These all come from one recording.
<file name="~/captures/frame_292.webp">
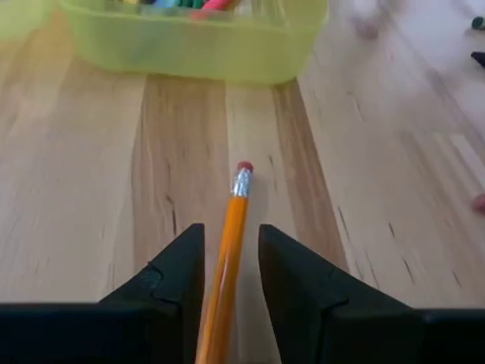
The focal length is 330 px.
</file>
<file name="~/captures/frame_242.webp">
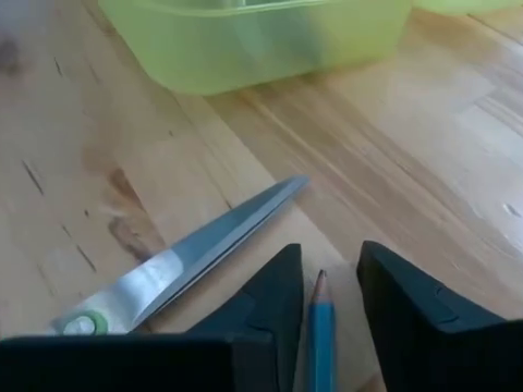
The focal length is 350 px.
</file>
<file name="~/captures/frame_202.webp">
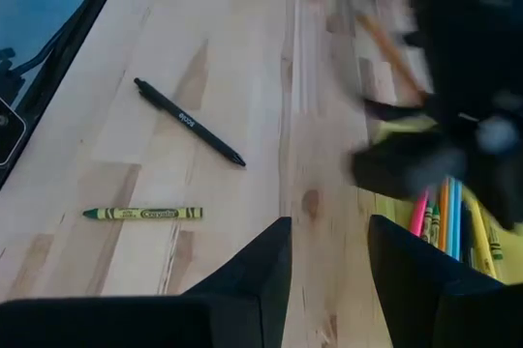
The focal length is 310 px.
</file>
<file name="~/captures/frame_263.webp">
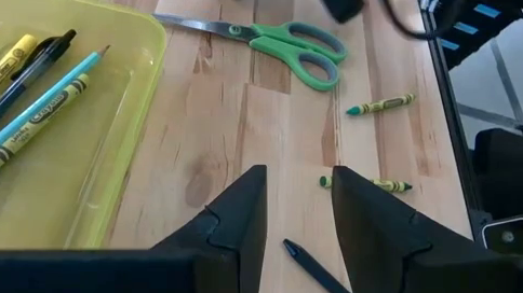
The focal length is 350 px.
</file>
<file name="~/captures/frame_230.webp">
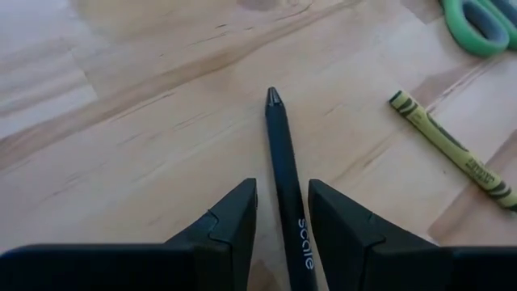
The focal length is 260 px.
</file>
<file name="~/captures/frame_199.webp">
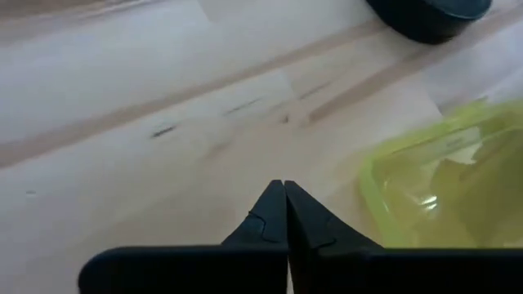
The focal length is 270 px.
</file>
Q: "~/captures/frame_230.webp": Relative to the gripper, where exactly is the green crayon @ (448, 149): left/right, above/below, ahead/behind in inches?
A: 3.6 inches right, 0.3 inches up and 1.4 inches forward
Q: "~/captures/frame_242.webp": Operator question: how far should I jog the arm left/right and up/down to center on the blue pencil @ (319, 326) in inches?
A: 0.2 inches left and 0.2 inches down
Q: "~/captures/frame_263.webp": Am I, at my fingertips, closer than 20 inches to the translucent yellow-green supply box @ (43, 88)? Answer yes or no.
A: Yes
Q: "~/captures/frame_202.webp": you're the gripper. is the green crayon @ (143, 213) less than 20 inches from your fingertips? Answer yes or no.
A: Yes
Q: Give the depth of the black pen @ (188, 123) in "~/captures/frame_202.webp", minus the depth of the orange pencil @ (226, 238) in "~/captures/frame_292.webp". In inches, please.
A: 7.2 inches
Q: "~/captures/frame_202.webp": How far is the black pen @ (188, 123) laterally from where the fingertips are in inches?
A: 4.7 inches left
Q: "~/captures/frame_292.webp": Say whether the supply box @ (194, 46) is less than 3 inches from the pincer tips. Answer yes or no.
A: No
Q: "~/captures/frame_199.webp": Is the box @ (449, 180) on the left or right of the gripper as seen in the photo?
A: Right
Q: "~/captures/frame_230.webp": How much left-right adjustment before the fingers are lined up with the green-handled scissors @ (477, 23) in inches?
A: 6.0 inches right
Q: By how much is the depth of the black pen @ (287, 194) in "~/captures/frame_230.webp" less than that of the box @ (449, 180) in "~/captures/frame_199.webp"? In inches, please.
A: 3.2 inches
